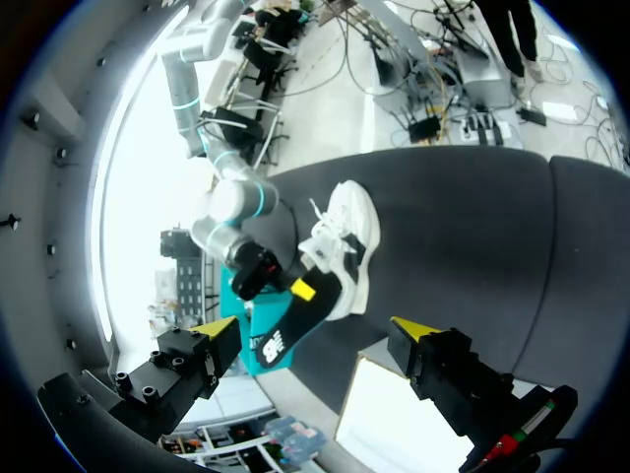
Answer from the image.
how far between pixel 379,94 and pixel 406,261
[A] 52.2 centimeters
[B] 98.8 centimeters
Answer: B
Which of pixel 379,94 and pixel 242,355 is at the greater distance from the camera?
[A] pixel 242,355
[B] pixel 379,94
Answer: B
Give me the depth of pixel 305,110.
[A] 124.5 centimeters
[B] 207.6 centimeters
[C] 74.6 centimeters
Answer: B
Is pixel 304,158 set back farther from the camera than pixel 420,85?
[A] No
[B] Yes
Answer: B
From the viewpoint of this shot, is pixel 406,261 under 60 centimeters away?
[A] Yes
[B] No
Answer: A
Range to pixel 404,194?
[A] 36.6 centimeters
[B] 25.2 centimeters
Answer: A
